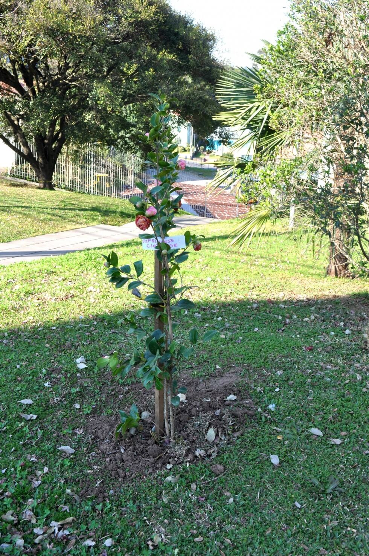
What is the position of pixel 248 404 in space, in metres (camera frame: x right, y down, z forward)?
(0.47, 0.92, 3.49)

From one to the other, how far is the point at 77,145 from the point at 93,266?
1002 cm

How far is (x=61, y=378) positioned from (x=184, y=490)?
1.53m

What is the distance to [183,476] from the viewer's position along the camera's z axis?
2.79 m

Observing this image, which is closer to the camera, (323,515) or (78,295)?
(323,515)

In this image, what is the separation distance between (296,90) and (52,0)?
8268 mm

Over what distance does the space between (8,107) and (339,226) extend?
11.8 metres

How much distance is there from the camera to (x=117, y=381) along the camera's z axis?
12.5 ft

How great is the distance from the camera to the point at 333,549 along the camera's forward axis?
2330 millimetres

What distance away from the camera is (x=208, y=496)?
2645 mm

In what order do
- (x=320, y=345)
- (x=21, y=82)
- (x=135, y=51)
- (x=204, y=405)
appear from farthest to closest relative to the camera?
1. (x=21, y=82)
2. (x=135, y=51)
3. (x=320, y=345)
4. (x=204, y=405)

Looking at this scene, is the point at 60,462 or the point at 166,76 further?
the point at 166,76

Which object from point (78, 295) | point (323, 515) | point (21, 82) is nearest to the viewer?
point (323, 515)

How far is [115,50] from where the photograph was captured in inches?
495

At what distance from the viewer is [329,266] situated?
284 inches

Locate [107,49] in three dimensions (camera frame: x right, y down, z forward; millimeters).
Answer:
(-1995, -5956, 12398)

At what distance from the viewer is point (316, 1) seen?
4.93 metres

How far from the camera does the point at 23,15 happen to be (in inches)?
428

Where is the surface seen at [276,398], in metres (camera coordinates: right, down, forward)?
(0.69, 0.91, 3.58)

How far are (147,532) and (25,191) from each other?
13.6 meters

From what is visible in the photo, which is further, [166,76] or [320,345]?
[166,76]

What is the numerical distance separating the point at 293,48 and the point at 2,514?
5.06 m

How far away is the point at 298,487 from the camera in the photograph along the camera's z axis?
2725 millimetres
